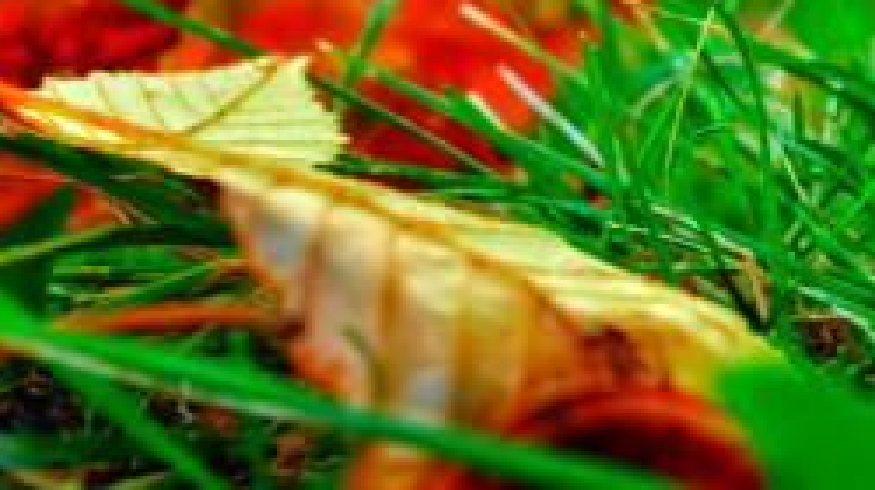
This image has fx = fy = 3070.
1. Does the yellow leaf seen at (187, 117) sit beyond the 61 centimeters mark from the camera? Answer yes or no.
No.
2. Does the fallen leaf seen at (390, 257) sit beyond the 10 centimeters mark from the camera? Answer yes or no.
Yes.
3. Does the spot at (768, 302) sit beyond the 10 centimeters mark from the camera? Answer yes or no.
Yes.
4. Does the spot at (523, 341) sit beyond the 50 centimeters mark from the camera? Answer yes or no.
No.
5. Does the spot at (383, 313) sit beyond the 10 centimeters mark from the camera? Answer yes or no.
Yes.
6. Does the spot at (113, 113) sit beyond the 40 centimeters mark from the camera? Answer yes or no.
No.
